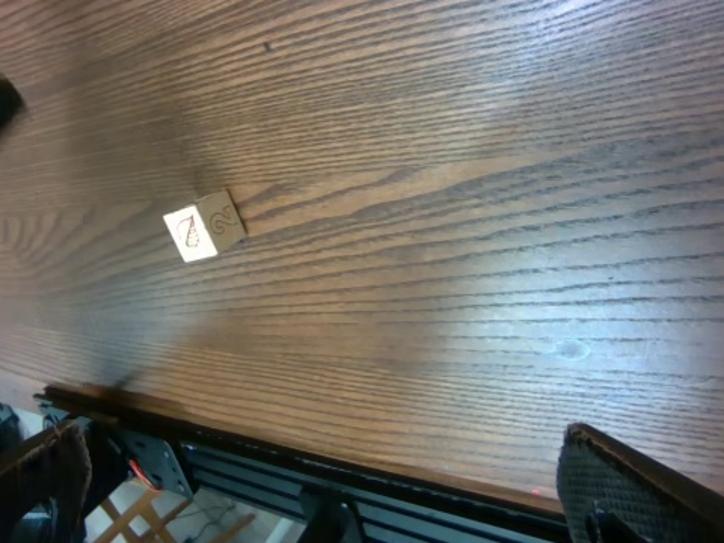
how far apart the surface at x=208, y=417 and the surface at x=2, y=512
A rough figure will do.
Roughly 14 inches
which is deeper the surface at x=598, y=163 or the surface at x=2, y=512
The surface at x=598, y=163
Quick one: depth of the surface at x=61, y=151? A rough figure will do.
Roughly 13 inches
Using depth, how far is the surface at x=643, y=242 from the surface at x=466, y=109? A rough figure will do.
Roughly 3 inches
Which is more close to camera, the surface at x=466, y=109 or the surface at x=208, y=417?
The surface at x=466, y=109
camera to the surface at x=438, y=202 distance pls
A rough figure will do.
Roughly 9 inches
How much distance separates the camera from the surface at x=643, y=242? A rough figure will do.
Roughly 8 inches
If you measured straight from the surface at x=598, y=163 to the surface at x=61, y=151 with a ruler, what would you get? A rough figure will do.
Roughly 14 inches
